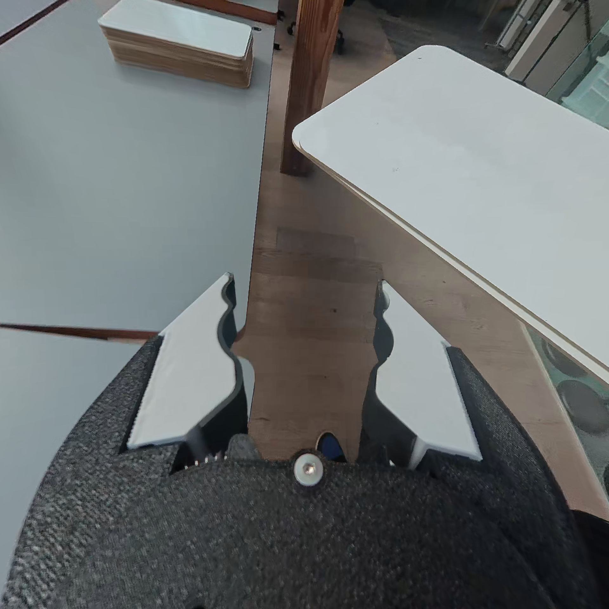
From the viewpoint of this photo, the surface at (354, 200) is 170.7cm away.
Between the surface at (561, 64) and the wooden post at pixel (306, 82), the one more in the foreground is the wooden post at pixel (306, 82).
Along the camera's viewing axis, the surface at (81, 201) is 39.8cm out.
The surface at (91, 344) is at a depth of 27.2cm.
